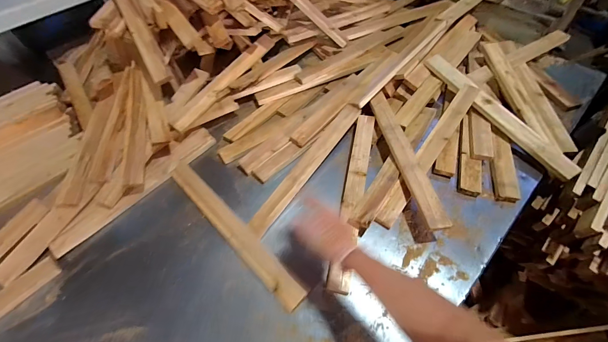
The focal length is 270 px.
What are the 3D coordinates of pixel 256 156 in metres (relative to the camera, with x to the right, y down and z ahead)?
(-0.140, -0.042, 0.811)

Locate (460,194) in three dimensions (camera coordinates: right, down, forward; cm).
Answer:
(42.1, 6.3, 73.6)

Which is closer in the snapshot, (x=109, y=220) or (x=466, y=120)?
(x=109, y=220)

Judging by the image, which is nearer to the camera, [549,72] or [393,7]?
[549,72]

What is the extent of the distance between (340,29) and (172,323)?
3.665 feet

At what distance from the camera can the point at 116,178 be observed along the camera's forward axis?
2.457ft

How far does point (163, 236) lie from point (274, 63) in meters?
0.71

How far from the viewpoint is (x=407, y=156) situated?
28.73 inches

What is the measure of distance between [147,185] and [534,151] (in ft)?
3.57

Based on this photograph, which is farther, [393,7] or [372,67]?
[393,7]

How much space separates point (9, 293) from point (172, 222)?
392 mm

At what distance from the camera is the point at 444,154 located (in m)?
0.78

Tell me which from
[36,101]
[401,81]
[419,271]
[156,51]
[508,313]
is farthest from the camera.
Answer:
[508,313]

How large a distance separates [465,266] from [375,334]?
26.2 centimetres

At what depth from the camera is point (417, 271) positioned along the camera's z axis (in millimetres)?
625

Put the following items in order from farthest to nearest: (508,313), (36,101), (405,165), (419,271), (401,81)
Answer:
(508,313) → (36,101) → (401,81) → (405,165) → (419,271)

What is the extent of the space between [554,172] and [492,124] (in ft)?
0.66

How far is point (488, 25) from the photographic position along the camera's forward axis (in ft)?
3.79

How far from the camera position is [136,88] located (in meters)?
0.85

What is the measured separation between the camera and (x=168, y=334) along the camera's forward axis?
0.59 meters

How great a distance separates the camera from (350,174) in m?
0.75

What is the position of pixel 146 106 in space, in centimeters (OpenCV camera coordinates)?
(-47.3, -19.4, 82.3)

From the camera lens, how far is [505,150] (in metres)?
0.77
